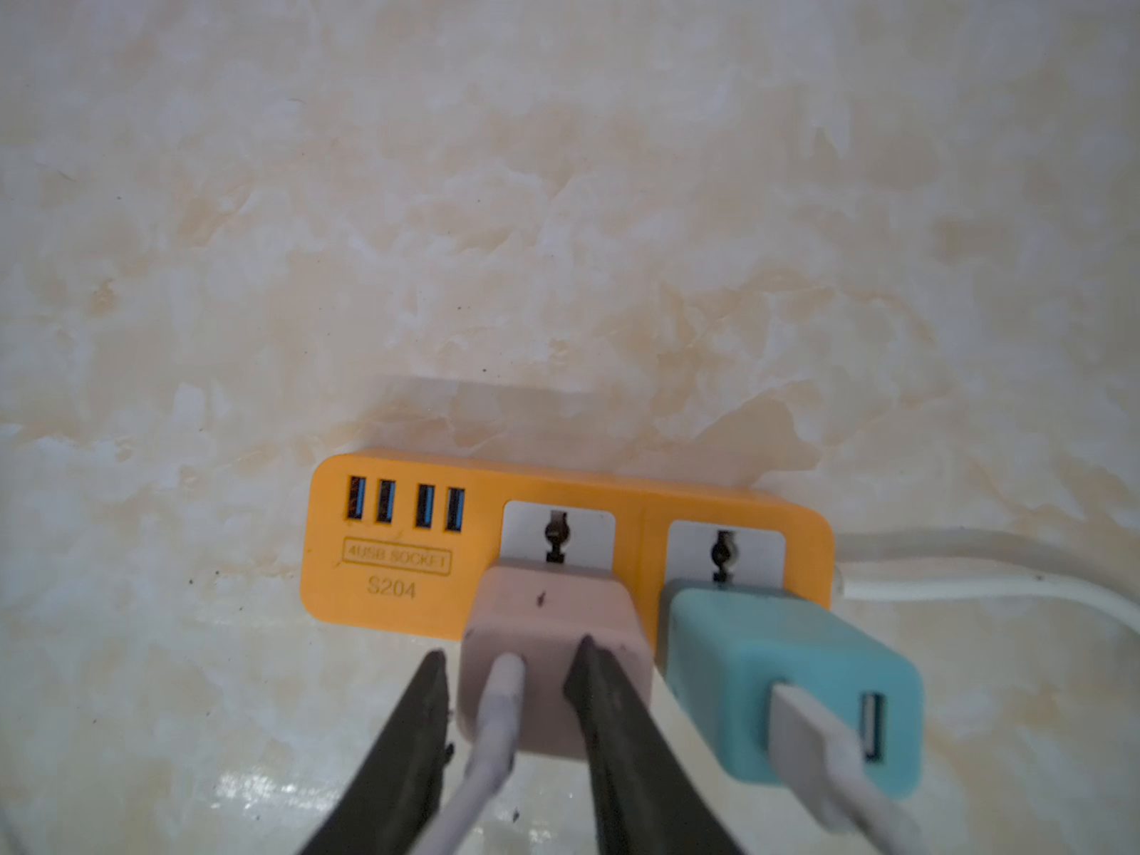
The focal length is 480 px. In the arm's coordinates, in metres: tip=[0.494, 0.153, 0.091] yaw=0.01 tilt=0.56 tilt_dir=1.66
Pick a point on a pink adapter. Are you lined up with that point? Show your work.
Pink adapter: pixel (548, 608)
Going straight down, the gripper lands at: (523, 683)
Error right in the picture: about 0.005 m
Error up in the picture: about 0.010 m
Picture right, in the arm's axes = (cos(yaw), sin(yaw)) = (cos(0.01), sin(0.01)) = (1.000, 0.010)
Picture up, in the arm's axes = (-sin(yaw), cos(yaw)) = (-0.010, 1.000)
Move = error right * picture right + error up * picture up = 0.005 * (1.000, 0.010) + 0.010 * (-0.010, 1.000) = (0.005, 0.010) m
Target = tip + move = (0.494, 0.153) + (0.005, 0.010) = (0.499, 0.163) m
Length of the move = sqrt(0.005^2 + 0.010^2) = 0.011 m
Lined up (within 0.02 m)? 0.011 < 0.02, so yes
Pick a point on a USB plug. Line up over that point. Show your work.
USB plug: pixel (501, 684)
Going straight down, the gripper lands at: (523, 683)
Error right in the picture: about -0.004 m
Error up in the picture: about 0.003 m
Picture right, in the arm's axes = (cos(yaw), sin(yaw)) = (cos(0.01), sin(0.01)) = (1.000, 0.010)
Picture up, in the arm's axes = (-sin(yaw), cos(yaw)) = (-0.010, 1.000)
Move = error right * picture right + error up * picture up = -0.004 * (1.000, 0.010) + 0.003 * (-0.010, 1.000) = (-0.004, 0.003) m
Target = tip + move = (0.494, 0.153) + (-0.004, 0.003) = (0.490, 0.156) m
Length of the move = sqrt((-0.004)^2 + 0.003^2) = 0.005 m
Lined up before moving (within 0.02 m)? 0.005 < 0.02, so yes
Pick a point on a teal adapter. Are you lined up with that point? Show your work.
Teal adapter: pixel (791, 666)
Going straight down, the gripper lands at: (523, 683)
Error right in the picture: about 0.056 m
Error up in the picture: about 0.001 m
Picture right, in the arm's axes = (cos(yaw), sin(yaw)) = (cos(0.01), sin(0.01)) = (1.000, 0.010)
Picture up, in the arm's axes = (-sin(yaw), cos(yaw)) = (-0.010, 1.000)
Move = error right * picture right + error up * picture up = 0.056 * (1.000, 0.010) + 0.001 * (-0.010, 1.000) = (0.056, 0.002) m
Target = tip + move = (0.494, 0.153) + (0.056, 0.002) = (0.550, 0.155) m
Length of the move = sqrt(0.056^2 + 0.002^2) = 0.056 m
Lined up (within 0.02 m)? 0.056 >= 0.02, so no
